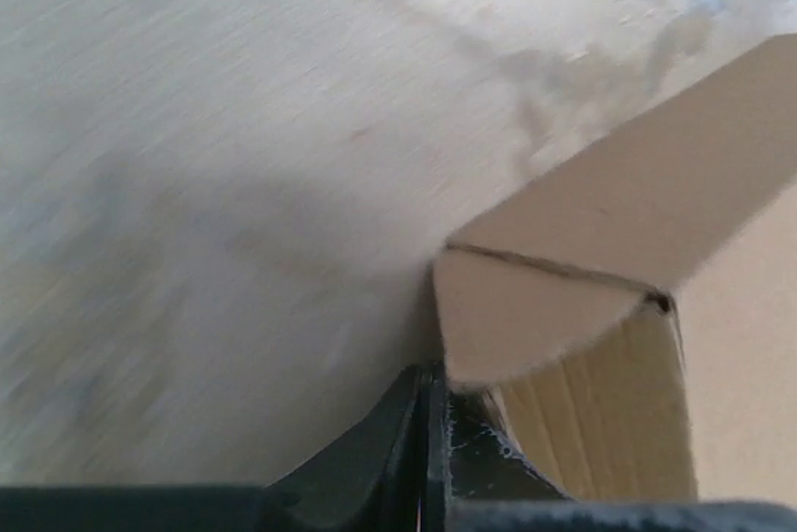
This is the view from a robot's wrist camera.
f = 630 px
fingertip-to-box near (692, 293) distance - 6.3 cm
